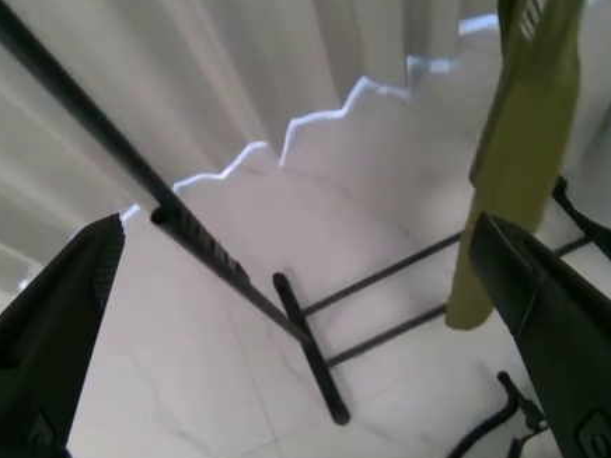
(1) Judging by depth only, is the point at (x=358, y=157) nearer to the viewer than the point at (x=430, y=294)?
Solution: no
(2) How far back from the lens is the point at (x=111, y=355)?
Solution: 1.24 m
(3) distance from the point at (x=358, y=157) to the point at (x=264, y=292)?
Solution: 0.48 m
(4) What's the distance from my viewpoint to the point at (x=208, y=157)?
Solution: 1.38 m
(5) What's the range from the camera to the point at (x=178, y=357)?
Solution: 1.20 m
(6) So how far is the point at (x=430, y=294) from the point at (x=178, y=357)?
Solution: 0.68 m
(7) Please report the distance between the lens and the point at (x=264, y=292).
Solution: 1.23 m
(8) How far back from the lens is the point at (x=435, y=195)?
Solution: 1.25 m
